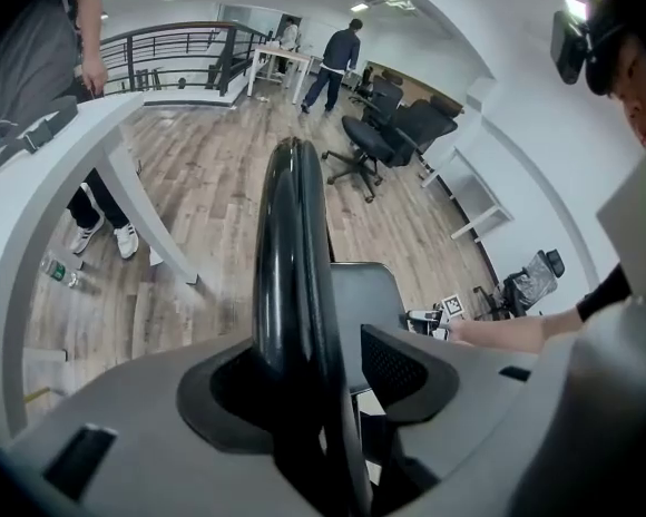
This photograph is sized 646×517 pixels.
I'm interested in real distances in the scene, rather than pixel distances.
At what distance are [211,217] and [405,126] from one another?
1.677m

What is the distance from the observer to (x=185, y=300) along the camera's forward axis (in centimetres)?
62.5

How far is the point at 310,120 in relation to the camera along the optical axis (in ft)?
5.996

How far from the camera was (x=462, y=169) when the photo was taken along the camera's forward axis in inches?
89.86

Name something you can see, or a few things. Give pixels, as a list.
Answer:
- person (340,50)

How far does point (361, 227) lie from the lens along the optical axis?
1269 millimetres

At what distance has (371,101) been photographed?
1.529 m

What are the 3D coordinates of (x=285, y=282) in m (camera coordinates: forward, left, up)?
(0.086, 0.019, -0.013)

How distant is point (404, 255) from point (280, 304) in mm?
1426

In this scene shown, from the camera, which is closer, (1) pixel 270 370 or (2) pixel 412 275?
(1) pixel 270 370

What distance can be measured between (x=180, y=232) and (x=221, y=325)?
53.9 centimetres

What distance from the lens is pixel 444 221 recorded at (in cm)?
198.5

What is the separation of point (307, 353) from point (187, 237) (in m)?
0.968

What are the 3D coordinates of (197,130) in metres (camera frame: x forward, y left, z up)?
(1.051, 1.137, 1.146)

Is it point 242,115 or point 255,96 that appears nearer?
point 242,115

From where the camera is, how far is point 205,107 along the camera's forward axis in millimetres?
1231

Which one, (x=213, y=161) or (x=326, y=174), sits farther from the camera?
(x=326, y=174)

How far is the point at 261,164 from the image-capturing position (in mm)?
1148
